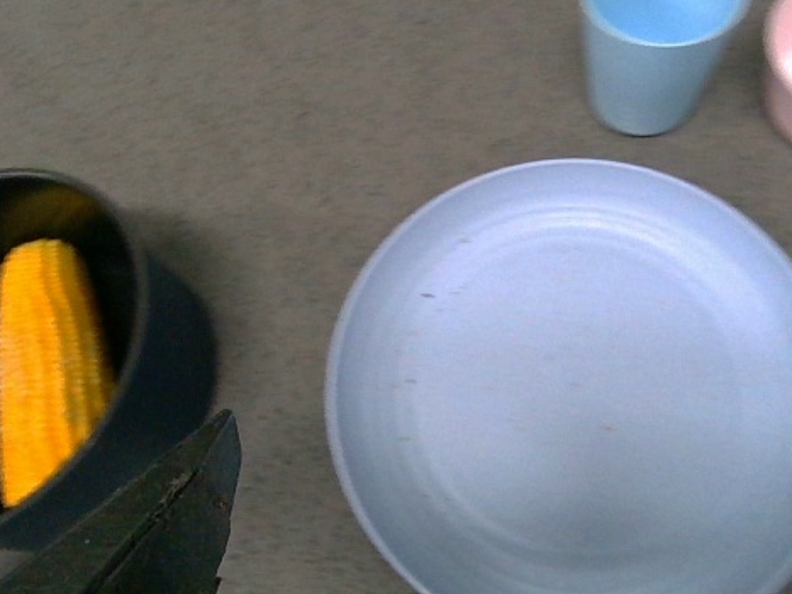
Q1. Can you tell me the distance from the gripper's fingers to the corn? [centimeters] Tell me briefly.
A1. The separation between the fingertips and the corn measures 28.8 cm.

